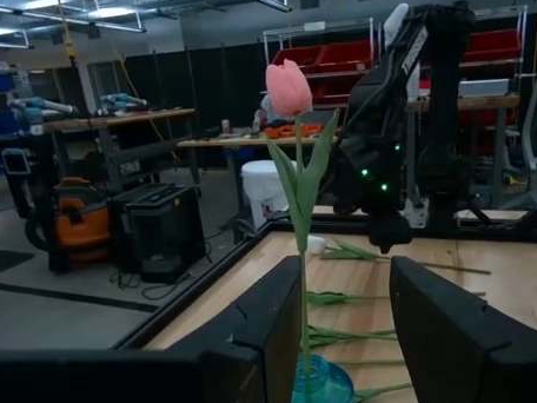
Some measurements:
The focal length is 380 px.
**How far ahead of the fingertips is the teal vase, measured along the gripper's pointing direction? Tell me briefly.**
It's 13.0 centimetres.

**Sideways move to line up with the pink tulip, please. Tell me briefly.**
3.2 centimetres left, approximately.

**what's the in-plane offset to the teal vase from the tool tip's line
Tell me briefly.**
Adjust 0.1 centimetres left and 18.0 centimetres down.

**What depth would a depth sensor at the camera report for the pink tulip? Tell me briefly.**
About 29.3 centimetres from the camera.

